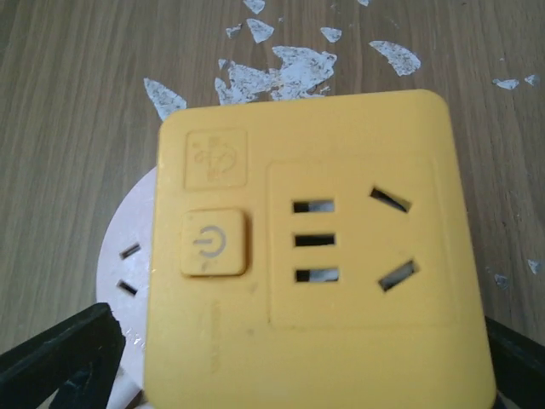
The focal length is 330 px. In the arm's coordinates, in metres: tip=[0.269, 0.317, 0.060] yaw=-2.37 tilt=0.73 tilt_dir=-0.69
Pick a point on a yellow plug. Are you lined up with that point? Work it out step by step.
Yellow plug: pixel (315, 256)
Where the gripper would land if lowered vertically: (275, 320)
Error right in the image ≈ 0.011 m
Error up in the image ≈ 0.013 m
Image right, in the arm's axes = (cos(yaw), sin(yaw)) = (cos(-2.37), sin(-2.37)) = (-0.717, -0.697)
Image up, in the arm's axes = (-sin(yaw), cos(yaw)) = (0.697, -0.717)
Move = error right × image right + error up × image up = 0.011 × (-0.717, -0.697) + 0.013 × (0.697, -0.717) = (0.001, -0.017) m
New position = tip + move = (0.269, 0.317) + (0.001, -0.017) = (0.270, 0.300) m
Length of the move = √(0.001² + (-0.017)²) = 0.017 m
Lined up (within 0.02 m)? 0.017 < 0.02, so yes
